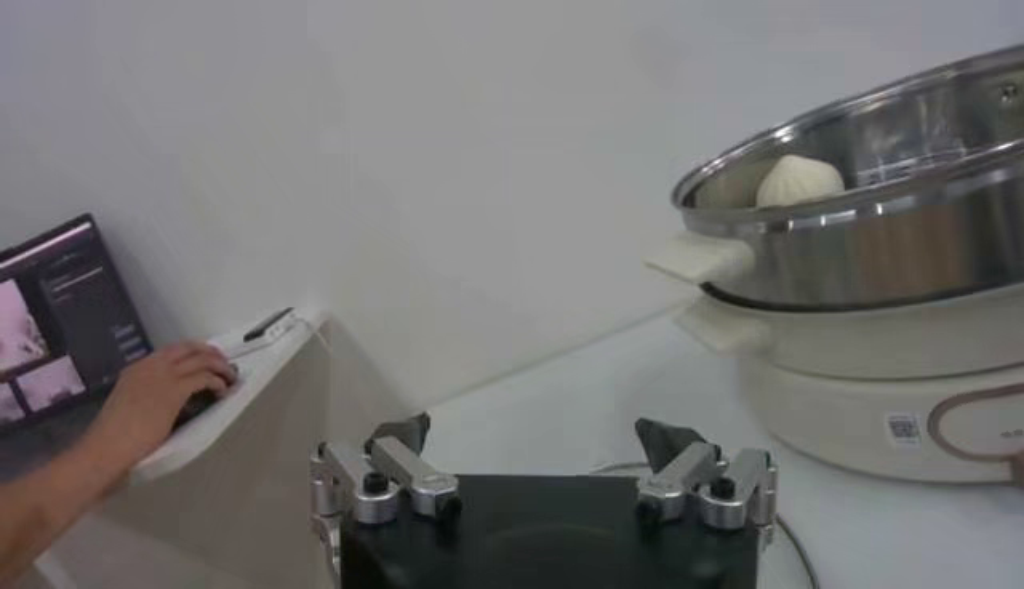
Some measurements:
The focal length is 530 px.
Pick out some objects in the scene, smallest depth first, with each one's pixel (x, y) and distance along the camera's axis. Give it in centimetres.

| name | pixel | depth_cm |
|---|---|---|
| white steamed bun | [794, 180] | 46.7 |
| laptop | [69, 322] | 73.5 |

